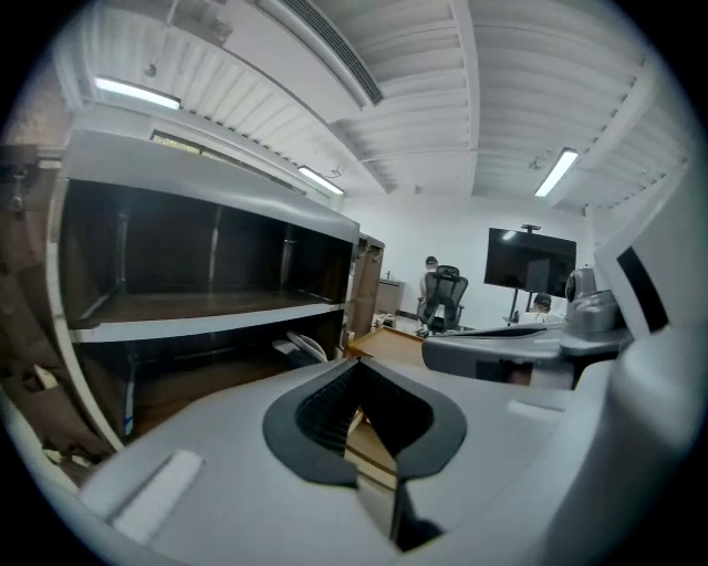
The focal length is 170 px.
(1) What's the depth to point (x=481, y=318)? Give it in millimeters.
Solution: 2663 millimeters.
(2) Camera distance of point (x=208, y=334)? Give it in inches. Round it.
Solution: 22 inches.
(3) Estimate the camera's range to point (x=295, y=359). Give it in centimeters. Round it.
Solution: 63 centimeters.
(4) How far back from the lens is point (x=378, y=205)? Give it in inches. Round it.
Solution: 150 inches.
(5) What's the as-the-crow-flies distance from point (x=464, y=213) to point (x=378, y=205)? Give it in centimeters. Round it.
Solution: 192 centimeters.
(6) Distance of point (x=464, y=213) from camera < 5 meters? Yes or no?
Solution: Yes.
